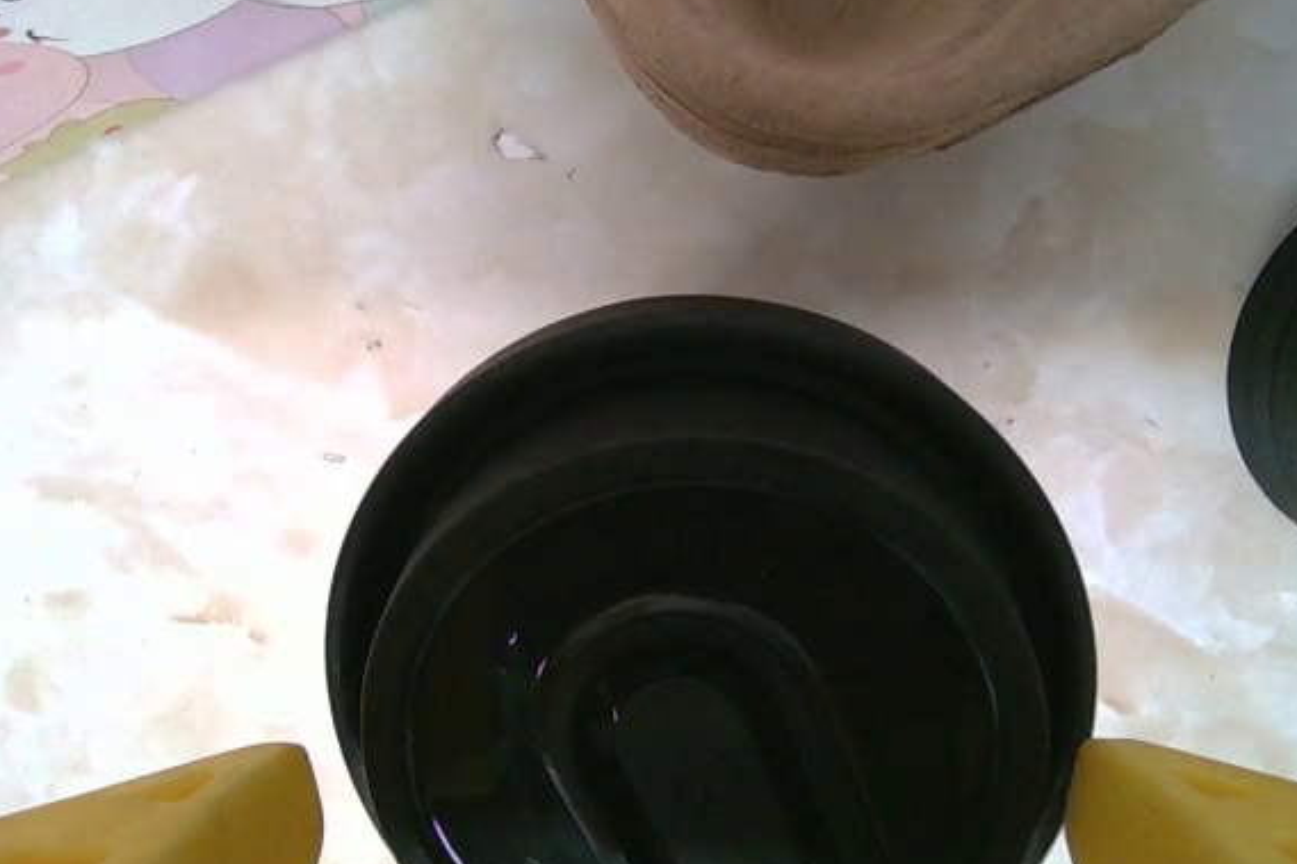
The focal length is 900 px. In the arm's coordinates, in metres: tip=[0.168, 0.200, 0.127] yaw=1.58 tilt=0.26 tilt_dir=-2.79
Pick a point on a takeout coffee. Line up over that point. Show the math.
Takeout coffee: pixel (712, 646)
Spot straight below the gripper: (694, 786)
Offset right in the image ≈ 0.001 m
Offset up in the image ≈ 0.016 m
Image right, in the arm's axes = (cos(yaw), sin(yaw)) = (cos(1.58), sin(1.58)) = (-0.009, 1.000)
Image up, in the arm's axes = (-sin(yaw), cos(yaw)) = (-1.000, -0.009)
Move = offset right × image right + offset up × image up = 0.001 × (-0.009, 1.000) + 0.016 × (-1.000, -0.009) = (-0.016, 0.001) m
Goal = tip + move = (0.168, 0.200) + (-0.016, 0.001) = (0.152, 0.201) m
Length of the move = √((-0.016)² + 0.001²) = 0.016 m
Lined up before moving (within 0.02 m)? 0.016 < 0.02, so yes
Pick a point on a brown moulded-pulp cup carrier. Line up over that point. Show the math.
Brown moulded-pulp cup carrier: pixel (940, 28)
Spot straight below the gripper: (694, 786)
Offset right in the image ≈ 0.028 m
Offset up in the image ≈ 0.082 m
Image right, in the arm's axes = (cos(yaw), sin(yaw)) = (cos(1.58), sin(1.58)) = (-0.009, 1.000)
Image up, in the arm's axes = (-sin(yaw), cos(yaw)) = (-1.000, -0.009)
Move = offset right × image right + offset up × image up = 0.028 × (-0.009, 1.000) + 0.082 × (-1.000, -0.009) = (-0.082, 0.027) m
Goal = tip + move = (0.168, 0.200) + (-0.082, 0.027) = (0.086, 0.227) m
Length of the move = √((-0.082)² + 0.027²) = 0.086 m
Lined up before moving (within 0.02 m)? 0.086 ≥ 0.02, so no
